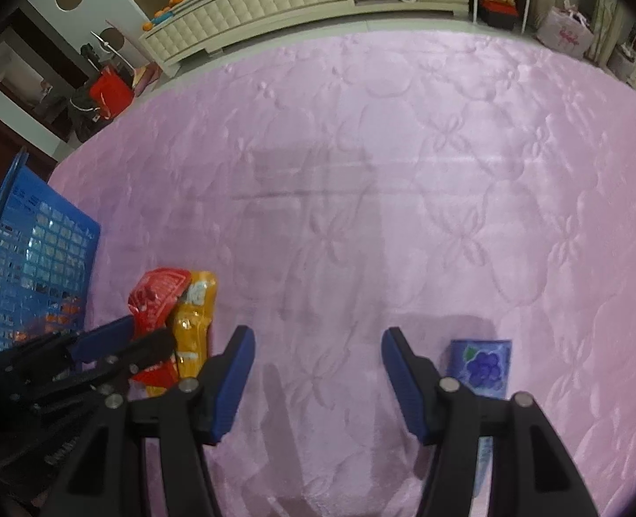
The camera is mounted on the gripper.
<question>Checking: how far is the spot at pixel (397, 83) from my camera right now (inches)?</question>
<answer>I'd estimate 6.9 in.</answer>
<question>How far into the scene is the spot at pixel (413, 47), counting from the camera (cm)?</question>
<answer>18.7 cm from the camera.</answer>
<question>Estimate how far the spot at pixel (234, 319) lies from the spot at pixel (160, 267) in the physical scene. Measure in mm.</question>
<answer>Best guess: 81 mm.</answer>
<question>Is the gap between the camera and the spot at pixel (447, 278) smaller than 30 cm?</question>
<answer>Yes</answer>
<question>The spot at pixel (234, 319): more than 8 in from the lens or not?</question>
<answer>No</answer>
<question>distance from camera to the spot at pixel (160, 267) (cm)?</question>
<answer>It's 18.2 cm away.</answer>
